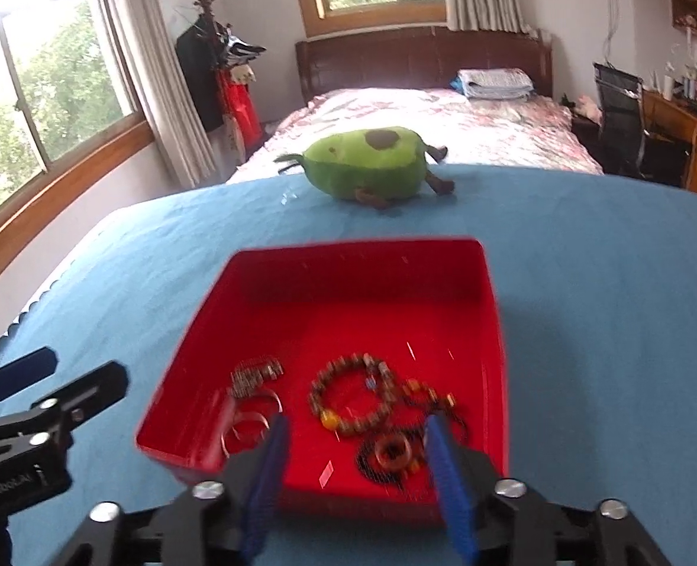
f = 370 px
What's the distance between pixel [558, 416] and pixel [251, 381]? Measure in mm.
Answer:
256 millimeters
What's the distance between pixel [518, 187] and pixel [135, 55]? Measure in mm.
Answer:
1893 millimeters
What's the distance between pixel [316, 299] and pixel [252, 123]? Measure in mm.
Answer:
2095 millimeters
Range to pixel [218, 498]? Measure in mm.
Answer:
67 millimeters
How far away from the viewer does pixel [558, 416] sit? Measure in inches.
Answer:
9.0 inches
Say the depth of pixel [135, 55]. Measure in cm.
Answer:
134.9 centimeters
